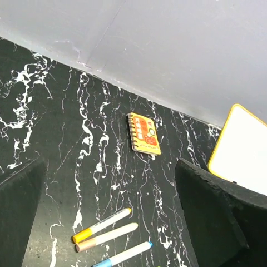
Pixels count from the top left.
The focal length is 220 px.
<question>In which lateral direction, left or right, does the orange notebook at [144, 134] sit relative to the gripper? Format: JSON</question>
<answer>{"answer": "right"}</answer>
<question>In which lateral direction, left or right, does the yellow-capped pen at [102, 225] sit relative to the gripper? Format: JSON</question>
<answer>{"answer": "left"}</answer>
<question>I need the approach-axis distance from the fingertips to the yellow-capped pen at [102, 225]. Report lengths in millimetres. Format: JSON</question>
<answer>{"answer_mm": 39}</answer>
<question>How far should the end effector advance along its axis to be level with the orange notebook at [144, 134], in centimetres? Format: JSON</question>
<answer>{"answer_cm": 26.6}</answer>
